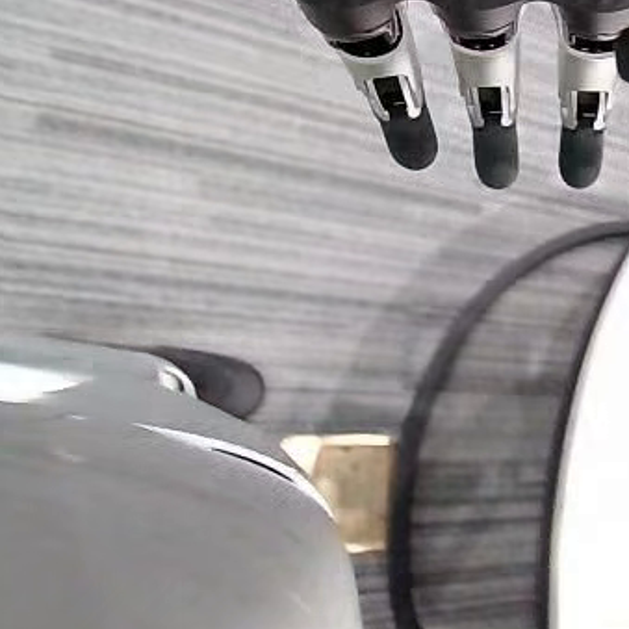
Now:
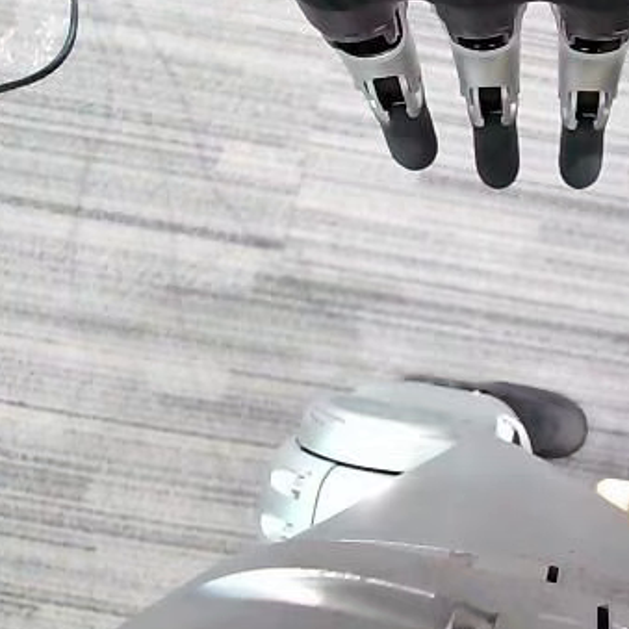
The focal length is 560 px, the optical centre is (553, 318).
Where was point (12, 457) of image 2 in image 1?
out of view
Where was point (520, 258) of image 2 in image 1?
[178, 217]
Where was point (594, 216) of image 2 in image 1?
[266, 175]
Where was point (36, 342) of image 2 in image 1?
out of view
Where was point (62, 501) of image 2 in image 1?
out of view
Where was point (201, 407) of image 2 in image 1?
out of view
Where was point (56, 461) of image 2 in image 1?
out of view
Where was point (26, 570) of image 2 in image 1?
out of view
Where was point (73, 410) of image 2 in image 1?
out of view
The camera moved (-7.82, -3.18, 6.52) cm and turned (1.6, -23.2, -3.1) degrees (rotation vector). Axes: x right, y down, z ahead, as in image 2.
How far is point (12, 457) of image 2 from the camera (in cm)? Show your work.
In image 1: out of view, so can't triangulate
Estimated depth ≈ 52.7 cm
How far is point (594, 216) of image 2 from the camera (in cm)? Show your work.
In image 1: (266, 175)
Lens distortion: small
Corrected for the turn = (266, 175) rotated by (-1.6, 23.2, 3.1) degrees = (522, 198)
Disparity in x = 522 - 594 = -72 px
Pixels from centre = 522 - 553 = -31 px
Depth = (focal length × move right - pixels from centre × move ahead) / disparity = (560 × (-7.82) - (-31) × 6.52) / (-72) = (-4379.2 - (-202.12)) / (-72) = -4177.08 / (-72) = 58.0 cm
